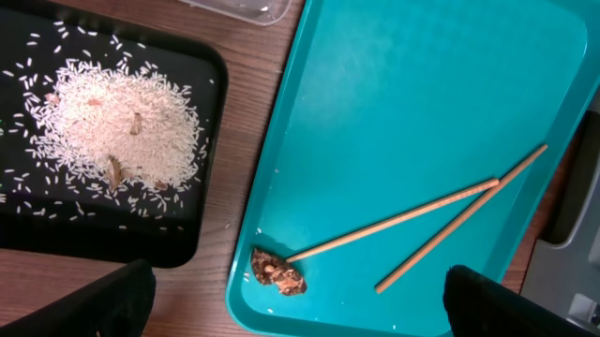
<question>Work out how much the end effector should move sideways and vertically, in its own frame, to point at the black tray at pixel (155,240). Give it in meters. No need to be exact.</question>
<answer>Shift 0.14 m to the left and 0.11 m down.</answer>
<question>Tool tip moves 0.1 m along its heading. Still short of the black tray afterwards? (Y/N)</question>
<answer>Y</answer>
